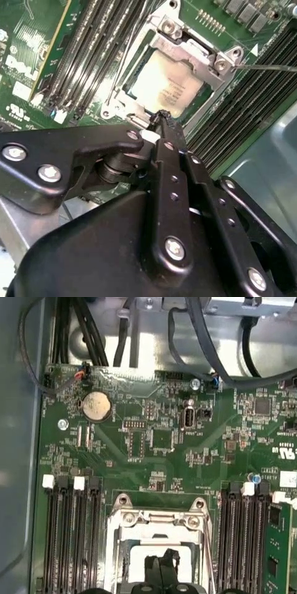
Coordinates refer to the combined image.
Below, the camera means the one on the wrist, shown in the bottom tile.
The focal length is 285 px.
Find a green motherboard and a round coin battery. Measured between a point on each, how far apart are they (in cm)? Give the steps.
Green motherboard: pixel (200, 454), depth ≈ 21.0 cm
Round coin battery: pixel (96, 406), depth ≈ 20.1 cm
Offset across the image ≈ 8.3 cm
Depth offset = 21.0 − 20.1 = 0.9 cm
Distance = √(offset across the image² + depth offset²) = √(8.3² + 0.9²) = 8.3 cm
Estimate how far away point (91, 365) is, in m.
0.23
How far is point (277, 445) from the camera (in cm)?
21.3
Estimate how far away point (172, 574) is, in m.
0.13
